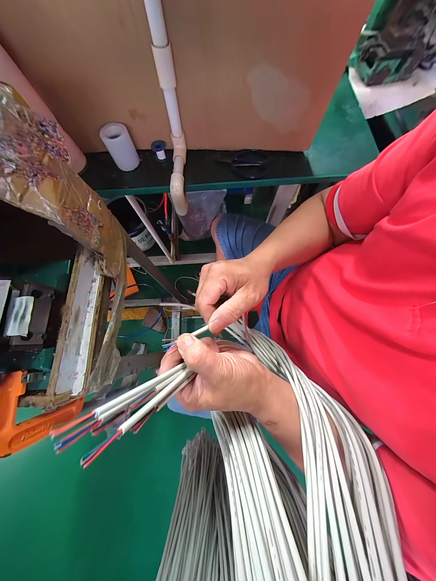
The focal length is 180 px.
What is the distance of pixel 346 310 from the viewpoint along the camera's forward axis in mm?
254

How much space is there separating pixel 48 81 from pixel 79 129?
0.069 m

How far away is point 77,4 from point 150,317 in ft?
2.959

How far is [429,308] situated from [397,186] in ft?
0.467

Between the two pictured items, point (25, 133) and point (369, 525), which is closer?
point (369, 525)

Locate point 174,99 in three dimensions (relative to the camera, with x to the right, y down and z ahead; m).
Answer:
(-0.072, -0.315, 0.305)

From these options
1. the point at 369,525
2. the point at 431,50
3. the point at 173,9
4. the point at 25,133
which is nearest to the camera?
the point at 369,525

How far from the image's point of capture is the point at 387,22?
47.0 cm

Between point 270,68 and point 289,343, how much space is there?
43.6cm

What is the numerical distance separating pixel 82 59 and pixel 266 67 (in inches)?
10.86

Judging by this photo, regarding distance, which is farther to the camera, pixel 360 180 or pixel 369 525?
pixel 360 180

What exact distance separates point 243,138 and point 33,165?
35.4 centimetres

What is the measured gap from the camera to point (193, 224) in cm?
96.1

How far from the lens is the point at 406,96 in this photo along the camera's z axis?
0.543 metres

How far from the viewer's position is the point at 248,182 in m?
0.389

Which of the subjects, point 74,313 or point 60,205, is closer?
point 60,205

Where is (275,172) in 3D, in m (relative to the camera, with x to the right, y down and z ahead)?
(0.120, -0.247, 0.386)

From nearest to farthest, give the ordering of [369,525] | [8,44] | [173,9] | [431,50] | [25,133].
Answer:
[369,525]
[25,133]
[173,9]
[8,44]
[431,50]

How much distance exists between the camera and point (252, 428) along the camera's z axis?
217mm

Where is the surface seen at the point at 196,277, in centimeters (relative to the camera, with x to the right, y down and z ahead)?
(-12.6, -7.4, 108.5)

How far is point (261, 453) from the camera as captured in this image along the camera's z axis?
7.59 inches

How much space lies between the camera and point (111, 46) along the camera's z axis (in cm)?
26.7

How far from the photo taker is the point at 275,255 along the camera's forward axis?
260 mm
